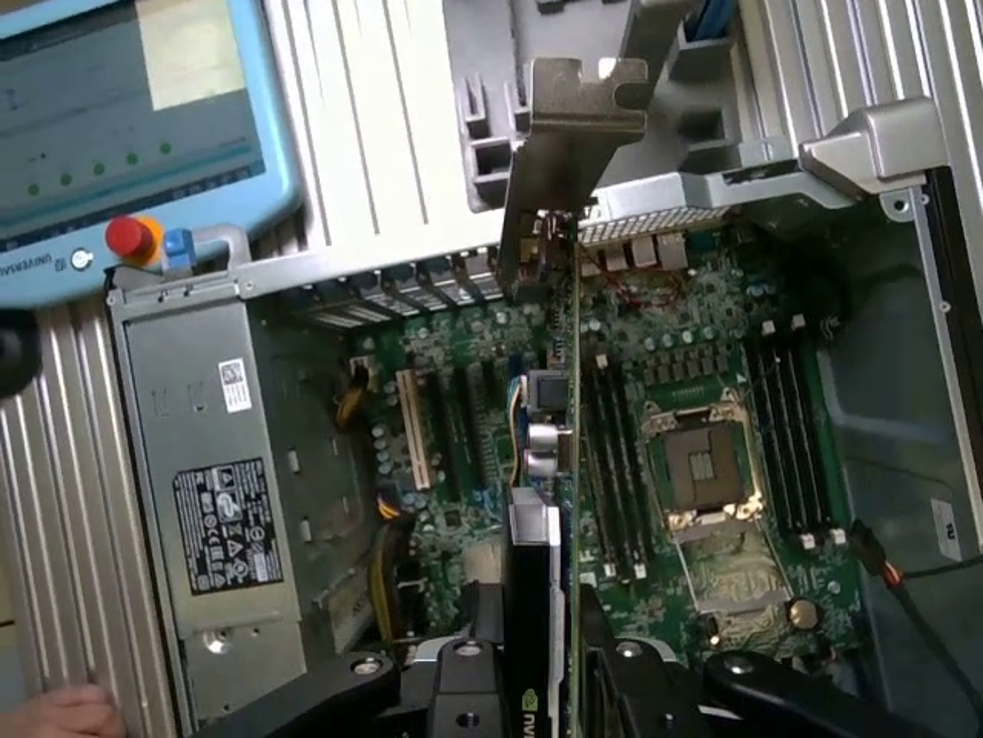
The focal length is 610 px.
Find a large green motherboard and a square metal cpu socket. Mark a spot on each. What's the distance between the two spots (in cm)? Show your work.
Large green motherboard: pixel (711, 537), depth ≈ 42.3 cm
Square metal cpu socket: pixel (701, 454), depth ≈ 42.5 cm
Offset across the image ≈ 5.9 cm
Depth offset = 42.5 − 42.3 = 0.2 cm
Total distance = √(offset across the image² + depth offset²) = √(5.9² + 0.2²) = 5.9 cm
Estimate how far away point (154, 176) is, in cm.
45.2
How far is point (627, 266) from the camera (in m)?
0.417
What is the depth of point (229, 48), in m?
0.447
